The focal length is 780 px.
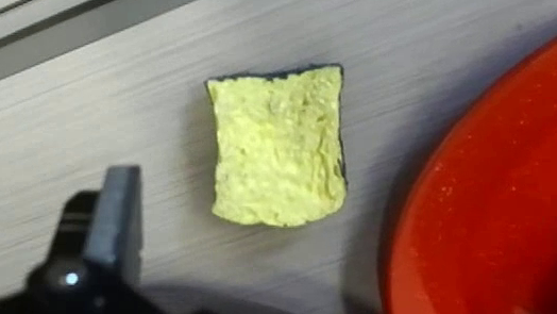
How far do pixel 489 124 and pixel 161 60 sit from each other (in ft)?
0.422

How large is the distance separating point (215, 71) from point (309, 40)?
0.039m

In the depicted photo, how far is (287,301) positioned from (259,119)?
10.9 centimetres

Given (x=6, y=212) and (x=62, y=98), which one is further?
(x=6, y=212)

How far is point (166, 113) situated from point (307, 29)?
0.067 meters

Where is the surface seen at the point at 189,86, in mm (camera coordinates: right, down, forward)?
(-36, -28, 310)

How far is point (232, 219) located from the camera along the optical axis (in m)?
0.323

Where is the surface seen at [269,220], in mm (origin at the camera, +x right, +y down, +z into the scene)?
(-4, 26, 326)

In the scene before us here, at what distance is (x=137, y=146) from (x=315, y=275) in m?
0.105

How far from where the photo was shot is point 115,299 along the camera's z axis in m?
0.111

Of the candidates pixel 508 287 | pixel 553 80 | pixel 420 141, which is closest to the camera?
pixel 553 80

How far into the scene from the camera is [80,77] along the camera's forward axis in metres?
0.303

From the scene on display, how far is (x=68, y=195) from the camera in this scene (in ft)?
1.093

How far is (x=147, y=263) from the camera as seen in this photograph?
0.357m

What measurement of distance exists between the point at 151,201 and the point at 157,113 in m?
0.044

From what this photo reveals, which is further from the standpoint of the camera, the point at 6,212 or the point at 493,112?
the point at 6,212

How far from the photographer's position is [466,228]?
0.341m

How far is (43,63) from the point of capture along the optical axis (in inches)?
11.75

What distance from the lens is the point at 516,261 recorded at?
35.5 cm

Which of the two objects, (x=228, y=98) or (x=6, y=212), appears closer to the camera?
(x=228, y=98)

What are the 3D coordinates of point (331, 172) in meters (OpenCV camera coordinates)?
(0.020, 0.006, 0.314)

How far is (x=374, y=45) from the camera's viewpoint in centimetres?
30.7

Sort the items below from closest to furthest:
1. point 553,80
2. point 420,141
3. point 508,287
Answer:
point 553,80 < point 420,141 < point 508,287
